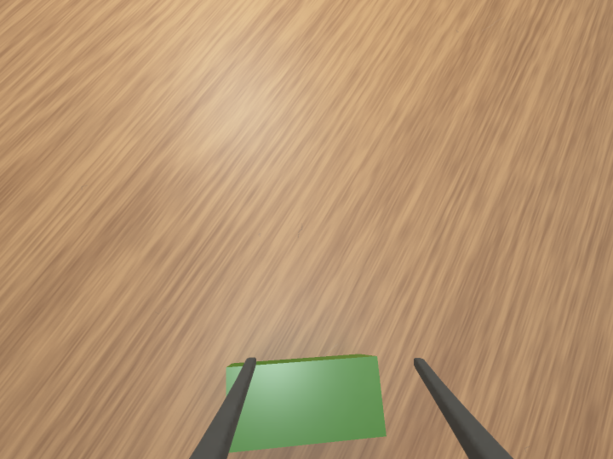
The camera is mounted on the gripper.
What's the camera depth reading for point (90, 53)? No need to be exact. about 28 cm
Report the depth value at the block at (309, 402). No need to be exact. about 19 cm
From the camera, how far is point (70, 124)? No need to be exact. about 26 cm
Guess how far point (245, 67) is from the lens. No need to be exact. about 30 cm
